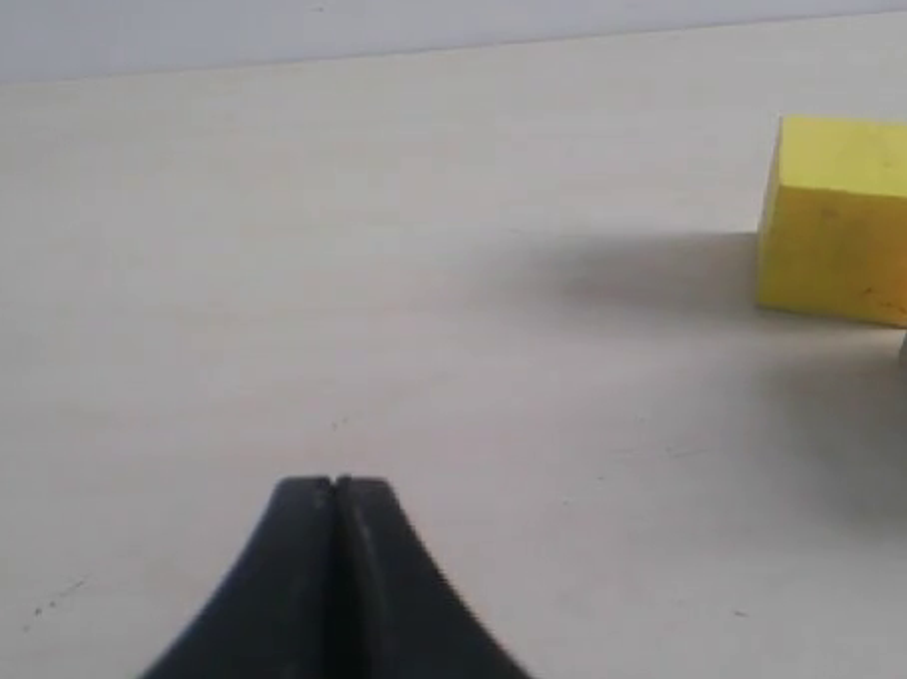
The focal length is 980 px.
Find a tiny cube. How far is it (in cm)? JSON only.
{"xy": [862, 192], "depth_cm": 36.8}
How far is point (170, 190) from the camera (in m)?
0.535
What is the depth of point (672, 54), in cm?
61.8
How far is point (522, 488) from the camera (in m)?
0.343
